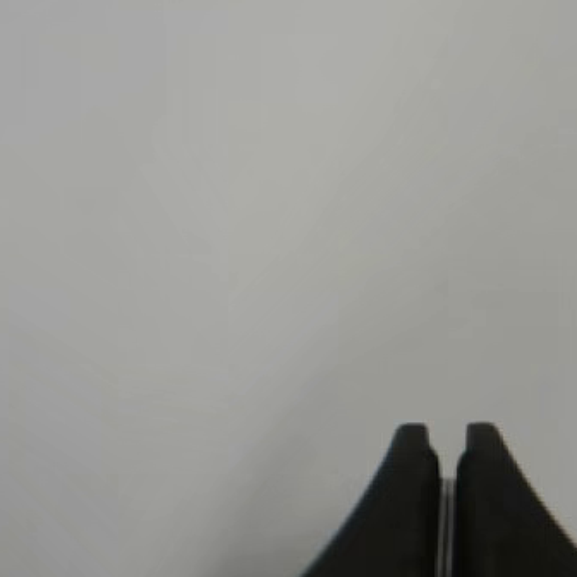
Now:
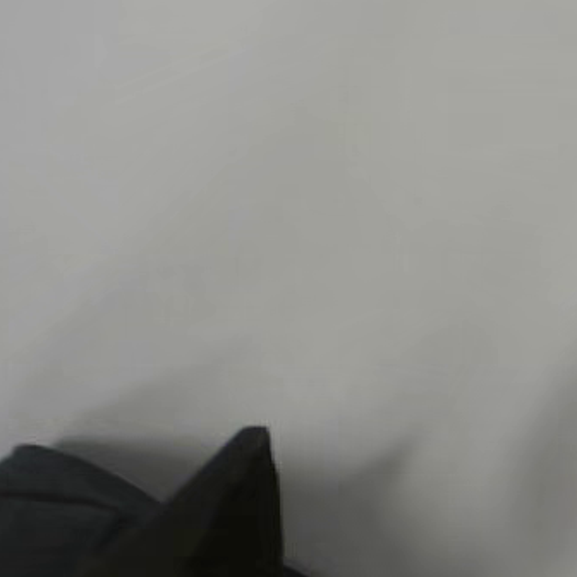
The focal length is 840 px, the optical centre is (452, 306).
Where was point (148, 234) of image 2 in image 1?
[280, 346]
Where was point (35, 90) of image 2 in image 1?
[162, 202]
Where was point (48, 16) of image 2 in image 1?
[177, 124]
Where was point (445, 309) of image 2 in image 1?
out of view
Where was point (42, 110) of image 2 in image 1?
[169, 223]
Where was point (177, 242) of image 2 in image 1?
[312, 352]
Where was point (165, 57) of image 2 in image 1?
[295, 144]
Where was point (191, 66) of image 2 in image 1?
[323, 148]
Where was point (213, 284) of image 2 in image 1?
[355, 399]
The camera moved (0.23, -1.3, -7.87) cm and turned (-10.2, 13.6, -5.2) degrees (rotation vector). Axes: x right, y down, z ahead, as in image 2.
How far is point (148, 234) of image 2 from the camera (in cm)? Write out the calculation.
Same point in image 1: (280, 346)
Lens distortion: small
Corrected for the turn = (280, 346) rotated by (10.2, -13.6, 5.2) degrees = (58, 165)
Parallax in x = 58 - 148 = -90 px
Pixels from centre = 58 - 452 = -394 px
Depth = (focal length * move right - pixels from centre * move ahead) / parallax = (840 * 0.23 - (-394) * (-7.87)) / (-90) = (193.2 - 3100.78) / (-90) = -2907.58 / (-90) = 32.3 cm
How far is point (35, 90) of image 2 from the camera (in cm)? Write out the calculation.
Same point in image 1: (162, 202)
Lens distortion: small
Corrected for the turn = (162, 202) rotated by (10.2, -13.6, 5.2) degrees = (-86, -20)
Parallax in x = -86 - 35 = -121 px
Pixels from centre = -86 - 452 = -538 px
Depth = (focal length * move right - pixels from centre * move ahead) / parallax = (840 * 0.23 - (-538) * (-7.87)) / (-121) = (193.2 - 4234.06) / (-121) = -4040.86 / (-121) = 33.4 cm
